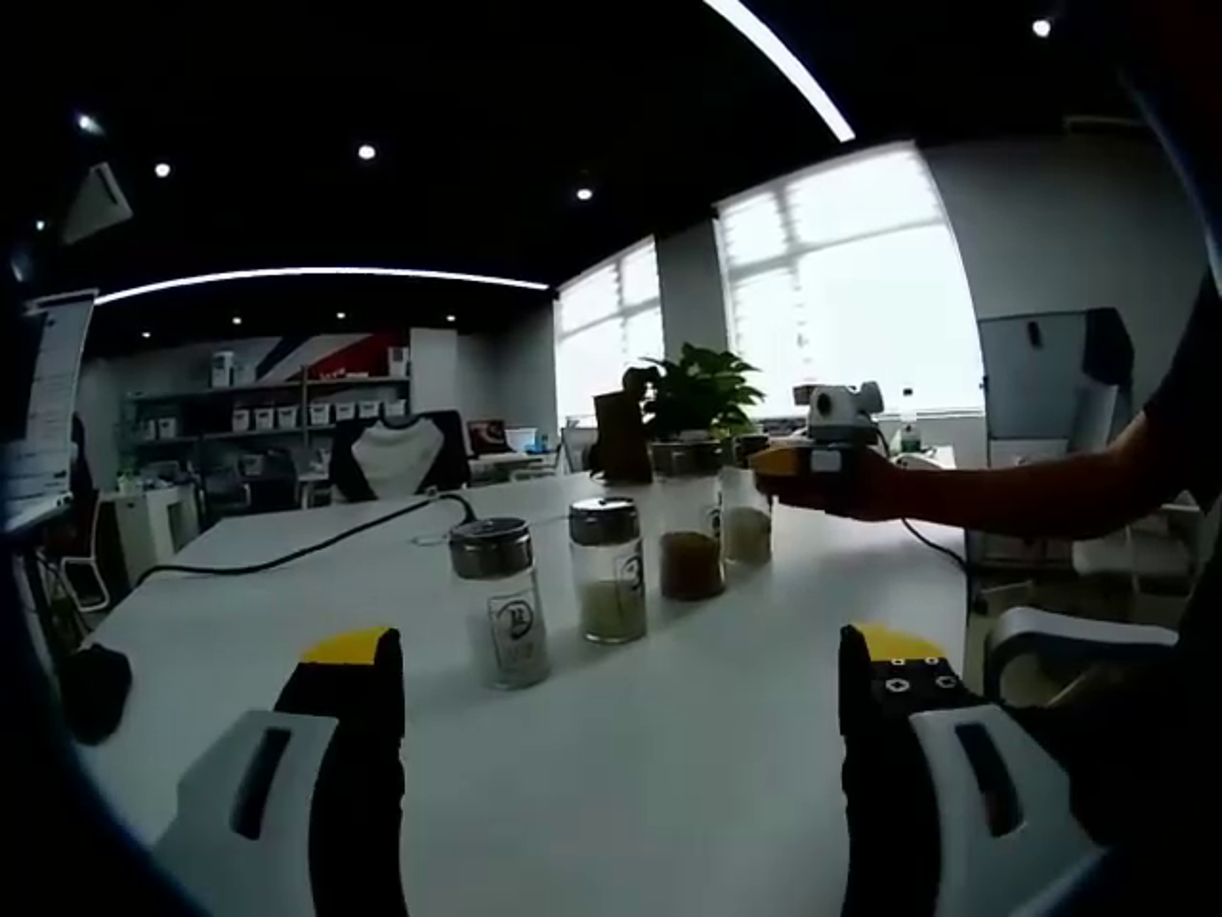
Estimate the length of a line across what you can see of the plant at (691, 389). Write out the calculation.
Real span ≈ 32.7 cm
Endpoints: (631, 395), (751, 385)
Apparent span = √((751 - 631)² + (395 - 385)²) = 120 px
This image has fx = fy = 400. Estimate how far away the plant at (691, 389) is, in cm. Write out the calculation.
Depth = focal length · real span / apparent span = 400 · 32.7 / 120 = 109.0 cm
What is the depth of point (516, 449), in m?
3.51
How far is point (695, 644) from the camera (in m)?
0.22
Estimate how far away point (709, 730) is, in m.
0.14
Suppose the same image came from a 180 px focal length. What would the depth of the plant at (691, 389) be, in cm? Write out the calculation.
Depth = focal length · real span / apparent span = 180 · 32.7 / 120 = 49.1 cm
